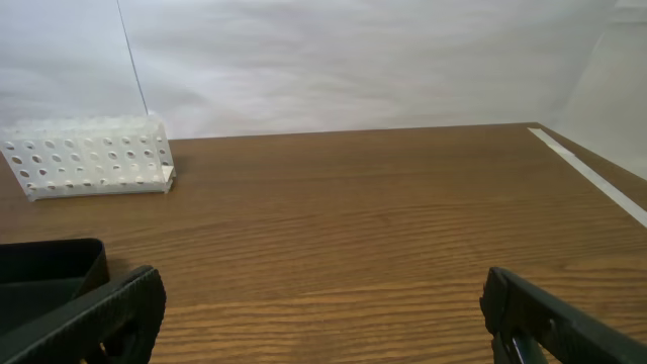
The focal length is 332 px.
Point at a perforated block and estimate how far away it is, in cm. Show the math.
Location: (92, 156)
Endpoints: (85, 120), (90, 195)
Span in pixels = √((90 − 85)² + (195 − 120)²) = 75 px
Actual span ≈ 9.8 cm
Depth = focal length × actual span / span in pixels = 332 × 9.8 / 75 = 43.4 cm
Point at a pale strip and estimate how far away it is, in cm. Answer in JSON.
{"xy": [592, 172], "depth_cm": 52.7}
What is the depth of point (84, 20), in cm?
48.9
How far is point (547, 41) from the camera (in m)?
0.62
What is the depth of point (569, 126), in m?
0.72
